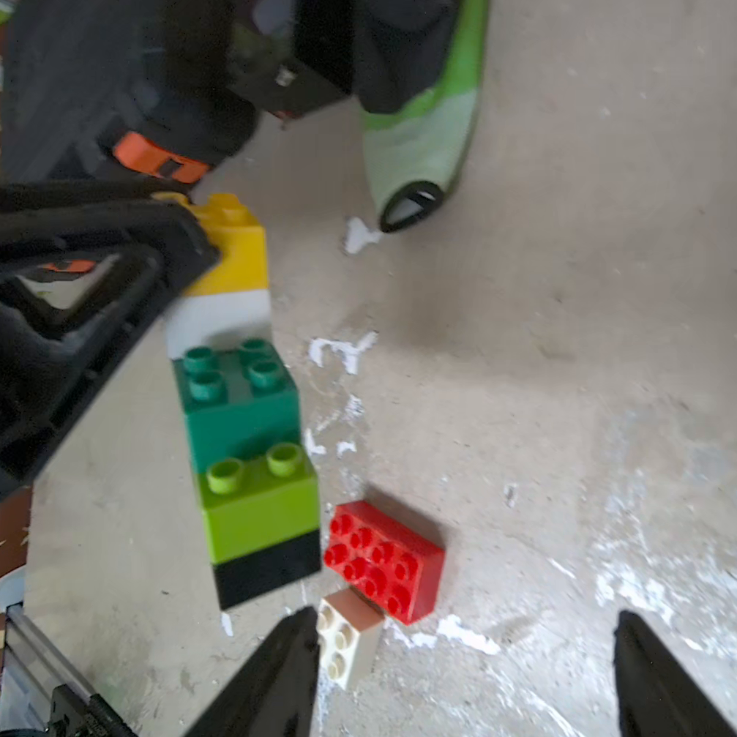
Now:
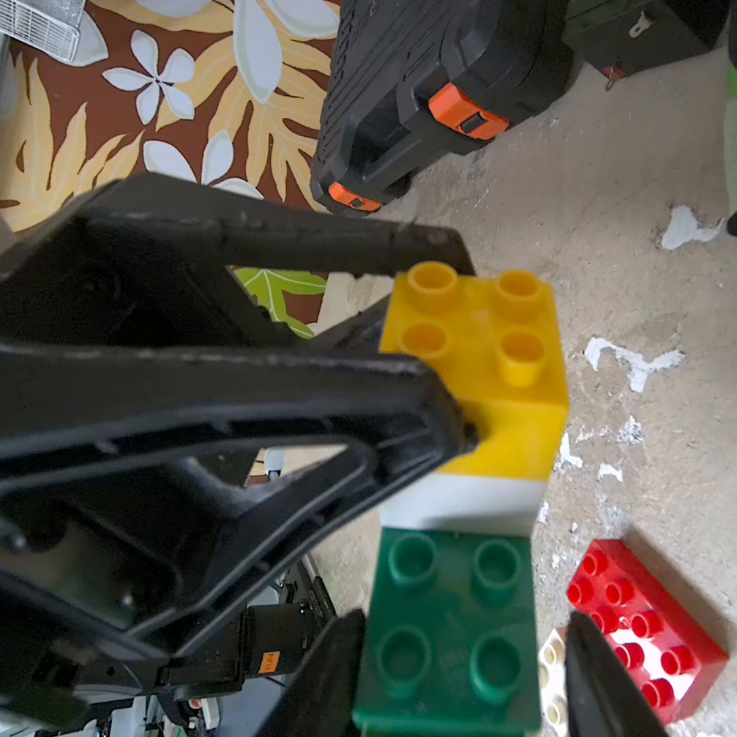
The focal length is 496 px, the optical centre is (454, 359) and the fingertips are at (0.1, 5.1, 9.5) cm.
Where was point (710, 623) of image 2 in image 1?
[428, 531]
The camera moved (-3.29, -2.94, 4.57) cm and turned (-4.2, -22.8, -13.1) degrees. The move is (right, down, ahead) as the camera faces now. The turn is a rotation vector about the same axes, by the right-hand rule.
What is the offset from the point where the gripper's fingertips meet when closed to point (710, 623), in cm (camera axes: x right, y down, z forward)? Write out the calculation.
In image 1: (428, 531)
Lens distortion: small
Without the rotation = (428, 531) rotated by (4.2, 22.8, 13.1) degrees = (593, 510)
Shift in x = 593 − 710 = -117 px
Pixels from centre = 593 − 454 = 139 px
Depth = (focal length × move right − pixels from centre × move ahead) ÷ shift = (496 × (-3.29) − 139 × 4.57) ÷ (-117) = (-1631.84 − 635.23) ÷ (-117) = -2267.07 ÷ (-117) = 19.4 cm
Right of the camera ≈ 10.1 cm
Down from the camera ≈ 9.6 cm
From the fingertips = (right, down, depth) − fingertips = (10.1, 9.6, 19.4) − (0.1, 5.1, 9.5) = (10.0, 4.5, 9.9) cm
If I closed now, would that point be between the fingertips? no
